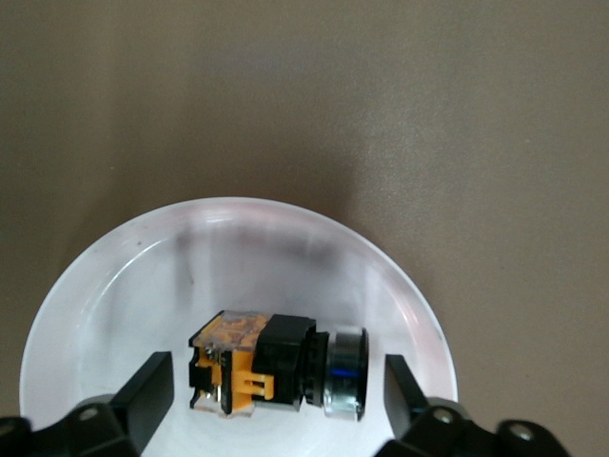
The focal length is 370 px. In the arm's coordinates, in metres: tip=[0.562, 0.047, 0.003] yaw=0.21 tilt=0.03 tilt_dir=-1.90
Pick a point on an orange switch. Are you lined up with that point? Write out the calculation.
Orange switch: pixel (277, 372)
Going straight down, the gripper lands at: (282, 364)
Gap right in the image ~ 0.000 m
Gap up in the image ~ 0.011 m, after correcting for the viewing angle (in raw pixels, the point is below the landing spot)
Image right, in the arm's axes = (cos(yaw), sin(yaw)) = (cos(0.21), sin(0.21)) = (0.978, 0.208)
Image up, in the arm's axes = (-sin(yaw), cos(yaw)) = (-0.208, 0.978)
Move = gap right * image right + gap up * image up = 0.000 * (0.978, 0.208) + 0.011 * (-0.208, 0.978) = (-0.002, 0.011) m
Target = tip + move = (0.562, 0.047) + (-0.002, 0.011) = (0.560, 0.058) m
Length of the move = sqrt((-0.002)**2 + 0.011**2) = 0.011 m
Lined up (within 0.02 m)? 0.011 < 0.02, so yes
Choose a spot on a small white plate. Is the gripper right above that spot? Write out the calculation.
Small white plate: pixel (238, 256)
Going straight down, the gripper lands at: (282, 364)
Gap right in the image ~ -0.018 m
Gap up in the image ~ 0.048 m
Image right, in the arm's axes = (cos(yaw), sin(yaw)) = (cos(0.21), sin(0.21)) = (0.978, 0.208)
Image up, in the arm's axes = (-sin(yaw), cos(yaw)) = (-0.208, 0.978)
Move = gap right * image right + gap up * image up = -0.018 * (0.978, 0.208) + 0.048 * (-0.208, 0.978) = (-0.028, 0.043) m
Target = tip + move = (0.562, 0.047) + (-0.028, 0.043) = (0.534, 0.090) m
Length of the move = sqrt((-0.028)**2 + 0.043**2) = 0.051 m
Lined up (within 0.02 m)? 0.051 >= 0.02, so no
